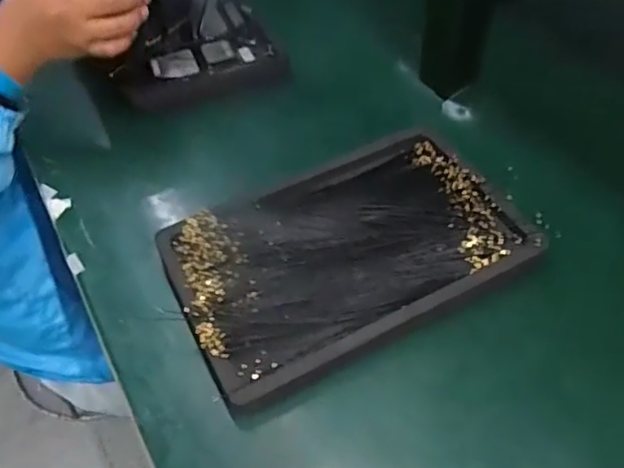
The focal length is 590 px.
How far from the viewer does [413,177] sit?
0.467m

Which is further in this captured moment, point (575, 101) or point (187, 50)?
point (575, 101)

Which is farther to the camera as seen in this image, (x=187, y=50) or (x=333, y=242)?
(x=187, y=50)

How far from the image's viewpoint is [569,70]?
67.9 cm

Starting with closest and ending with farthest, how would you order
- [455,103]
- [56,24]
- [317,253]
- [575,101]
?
[317,253] < [56,24] < [455,103] < [575,101]

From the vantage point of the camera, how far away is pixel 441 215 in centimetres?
44.1

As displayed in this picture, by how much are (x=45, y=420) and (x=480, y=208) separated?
39.53 inches

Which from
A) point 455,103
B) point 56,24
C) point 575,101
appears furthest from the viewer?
point 575,101

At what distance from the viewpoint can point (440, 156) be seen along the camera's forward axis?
478mm

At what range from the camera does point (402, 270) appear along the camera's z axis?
414mm

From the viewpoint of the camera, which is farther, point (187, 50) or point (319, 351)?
point (187, 50)

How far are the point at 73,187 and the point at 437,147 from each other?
1.016 ft

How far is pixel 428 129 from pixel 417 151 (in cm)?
3.4

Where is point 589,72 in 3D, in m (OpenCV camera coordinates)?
(0.316, -0.184, 0.671)

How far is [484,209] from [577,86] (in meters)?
0.324

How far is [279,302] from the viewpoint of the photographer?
0.401 m

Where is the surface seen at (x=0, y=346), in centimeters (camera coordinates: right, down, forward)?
(-41.3, 14.9, 78.2)

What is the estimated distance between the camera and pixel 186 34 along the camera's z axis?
23.45 inches

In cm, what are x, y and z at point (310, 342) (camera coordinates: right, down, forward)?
(-0.1, 7.0, 38.5)

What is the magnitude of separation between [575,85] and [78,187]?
54.3cm

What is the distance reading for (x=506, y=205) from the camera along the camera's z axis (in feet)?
1.447

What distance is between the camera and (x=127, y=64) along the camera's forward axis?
571 mm

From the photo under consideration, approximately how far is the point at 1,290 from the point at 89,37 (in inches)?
15.48
